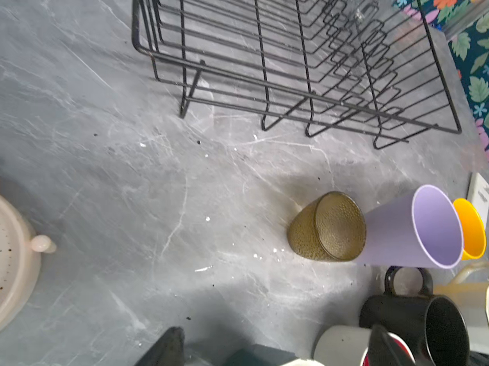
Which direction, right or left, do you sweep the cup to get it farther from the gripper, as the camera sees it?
right
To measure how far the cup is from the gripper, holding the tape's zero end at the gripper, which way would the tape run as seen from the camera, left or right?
right
